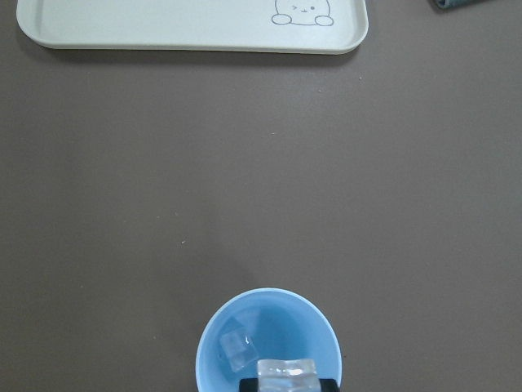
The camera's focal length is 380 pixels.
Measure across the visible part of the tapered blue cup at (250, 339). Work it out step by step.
Actual size ≈ 7.2 cm
Edge pixels: (199, 342), (335, 335)
Size in pixels = √((335 − 199)² + (342 − 335)²) = 136 px
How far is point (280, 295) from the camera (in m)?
0.21
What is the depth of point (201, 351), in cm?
19.6
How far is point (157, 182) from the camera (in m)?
0.30
